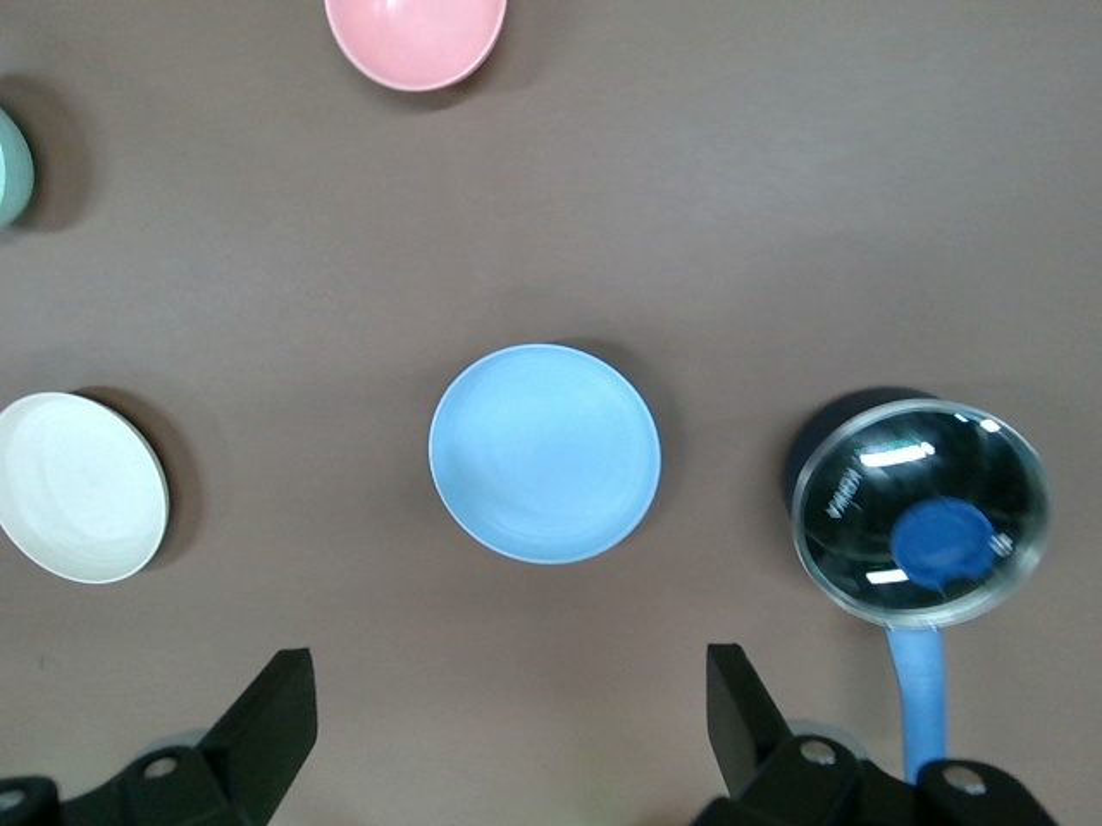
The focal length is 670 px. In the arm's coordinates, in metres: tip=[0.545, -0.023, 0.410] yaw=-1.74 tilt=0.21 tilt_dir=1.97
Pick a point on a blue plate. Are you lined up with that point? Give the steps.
Blue plate: pixel (544, 455)
Going straight down, the gripper lands at: (623, 381)
Offset right in the picture ≈ -0.069 m
Offset up in the picture ≈ -0.071 m
Picture right, in the arm's axes = (cos(yaw), sin(yaw)) = (cos(-1.74), sin(-1.74)) = (-0.168, -0.986)
Picture up, in the arm's axes = (-sin(yaw), cos(yaw)) = (0.986, -0.168)
Move = offset right * picture right + offset up * picture up = -0.069 * (-0.168, -0.986) + (-0.071) * (0.986, -0.168) = (-0.058, 0.080) m
New position = tip + move = (0.545, -0.023) + (-0.058, 0.080) = (0.487, 0.057) m
Length of the move = sqrt((-0.058)^2 + 0.080^2) = 0.099 m
Lined up (within 0.02 m)? 0.099 >= 0.02, so no
